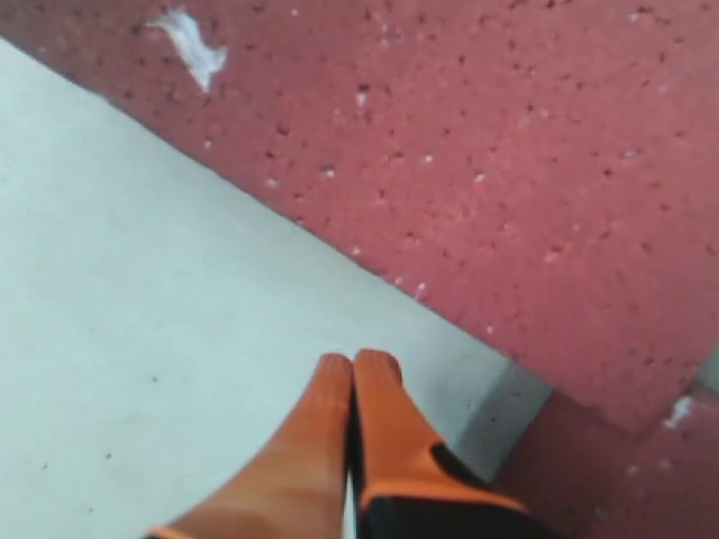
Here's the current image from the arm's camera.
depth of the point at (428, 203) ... 108 millimetres.
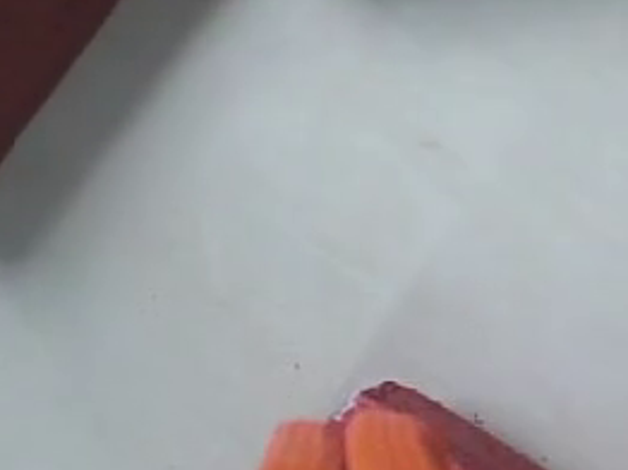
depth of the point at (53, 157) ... 313 millimetres.
